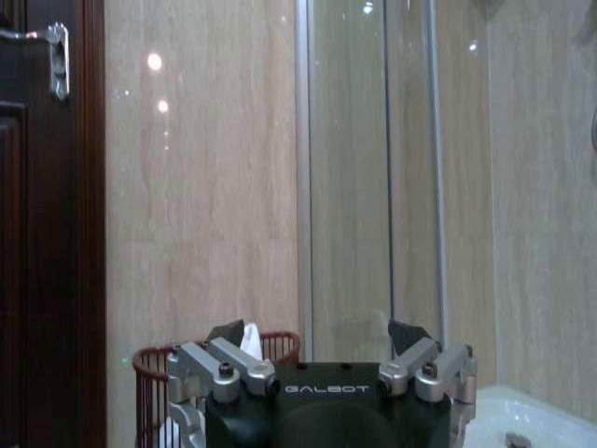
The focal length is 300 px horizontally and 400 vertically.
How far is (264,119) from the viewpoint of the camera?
885mm

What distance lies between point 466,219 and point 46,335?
139.1 centimetres

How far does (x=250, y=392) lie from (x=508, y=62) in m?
1.46

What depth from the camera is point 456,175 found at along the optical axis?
3.881ft

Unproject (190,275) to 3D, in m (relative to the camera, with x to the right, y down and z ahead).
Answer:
(-0.291, 0.087, 0.797)

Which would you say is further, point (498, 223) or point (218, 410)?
point (498, 223)

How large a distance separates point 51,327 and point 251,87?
0.70 m

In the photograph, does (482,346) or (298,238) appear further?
(482,346)

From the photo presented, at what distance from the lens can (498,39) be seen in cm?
123.3

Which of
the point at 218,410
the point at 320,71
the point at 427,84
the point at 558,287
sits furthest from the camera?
the point at 558,287

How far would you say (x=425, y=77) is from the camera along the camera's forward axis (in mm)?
532

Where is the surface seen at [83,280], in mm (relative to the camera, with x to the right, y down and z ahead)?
(-501, 84, 693)

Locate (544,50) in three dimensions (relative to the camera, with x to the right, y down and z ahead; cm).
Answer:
(87.3, -48.8, 108.6)

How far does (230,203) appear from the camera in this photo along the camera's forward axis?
0.84 meters

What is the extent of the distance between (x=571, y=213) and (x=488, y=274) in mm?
320

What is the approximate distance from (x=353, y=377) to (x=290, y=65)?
2.927ft

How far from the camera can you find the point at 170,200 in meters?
0.79

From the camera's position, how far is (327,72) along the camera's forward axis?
813 mm

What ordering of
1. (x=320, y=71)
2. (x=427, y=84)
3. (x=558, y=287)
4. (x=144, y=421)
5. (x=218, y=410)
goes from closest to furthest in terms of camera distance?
(x=218, y=410)
(x=427, y=84)
(x=144, y=421)
(x=320, y=71)
(x=558, y=287)

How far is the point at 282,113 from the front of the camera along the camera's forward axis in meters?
0.91

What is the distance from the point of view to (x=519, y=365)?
1.12m

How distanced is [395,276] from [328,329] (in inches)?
11.62

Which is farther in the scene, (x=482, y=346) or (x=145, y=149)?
(x=482, y=346)
